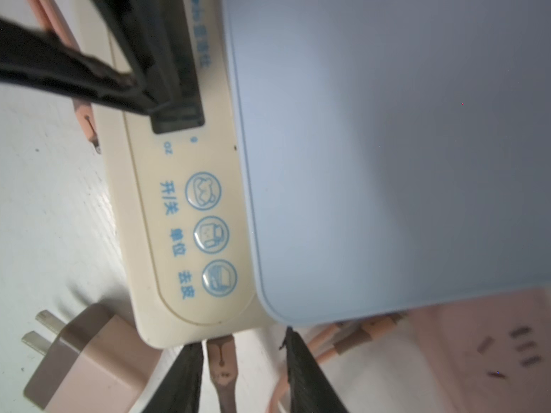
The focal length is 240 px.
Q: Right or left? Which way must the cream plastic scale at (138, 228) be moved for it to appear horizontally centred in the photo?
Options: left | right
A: right
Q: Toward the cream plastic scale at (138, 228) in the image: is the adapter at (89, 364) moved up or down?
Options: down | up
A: up
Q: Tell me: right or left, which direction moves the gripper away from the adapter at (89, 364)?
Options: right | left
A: right
